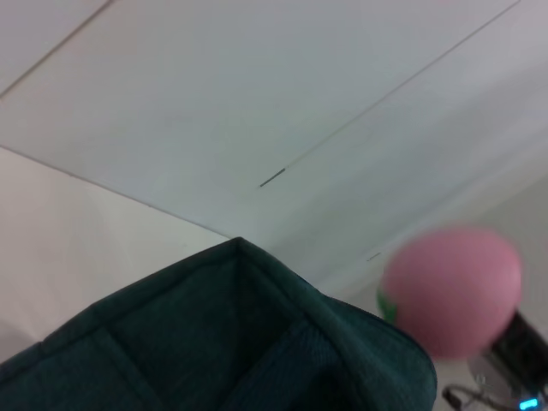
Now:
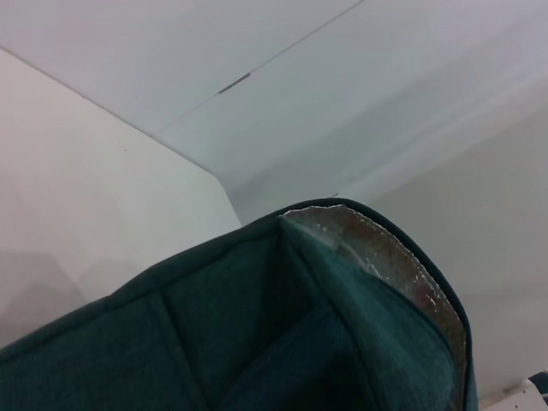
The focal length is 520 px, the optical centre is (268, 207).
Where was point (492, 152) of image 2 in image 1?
[531, 202]
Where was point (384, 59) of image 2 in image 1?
[404, 141]
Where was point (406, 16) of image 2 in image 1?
[419, 107]
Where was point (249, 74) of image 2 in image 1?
[285, 169]
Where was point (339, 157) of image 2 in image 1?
[376, 222]
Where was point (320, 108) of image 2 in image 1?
[351, 185]
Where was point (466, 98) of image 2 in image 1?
[493, 159]
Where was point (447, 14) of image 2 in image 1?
[458, 100]
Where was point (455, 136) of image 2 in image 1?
[489, 191]
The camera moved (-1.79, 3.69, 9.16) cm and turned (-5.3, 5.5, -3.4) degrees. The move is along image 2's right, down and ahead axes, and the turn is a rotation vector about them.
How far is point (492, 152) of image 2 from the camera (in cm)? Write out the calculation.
Same point in image 1: (531, 202)
Lens distortion: small
Corrected for the turn = (531, 202) rotated by (5.3, -5.5, 3.4) degrees = (473, 169)
Shift in x = 473 - 492 = -19 px
Pixels from centre = 473 - 268 = 205 px
Depth = (focal length × move right - pixels from centre × move ahead) / shift = (520 × (-1.79) - 205 × 9.16) / (-19) = (-930.8 - 1877.8) / (-19) = -2808.6 / (-19) = 147.8 cm
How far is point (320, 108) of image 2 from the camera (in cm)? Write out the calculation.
Same point in image 1: (351, 185)
Lens distortion: small
Corrected for the turn = (351, 185) rotated by (5.3, -5.5, 3.4) degrees = (303, 140)
Shift in y = 140 - 108 = 32 px
Pixels from centre = 140 - 207 = -67 px
Depth = (focal length × move down - pixels from centre × move ahead) / shift = (520 × 3.69 - (-67) × 9.16) / 32 = (1918.8 - (-613.72)) / 32 = 2532.52 / 32 = 79.1 cm
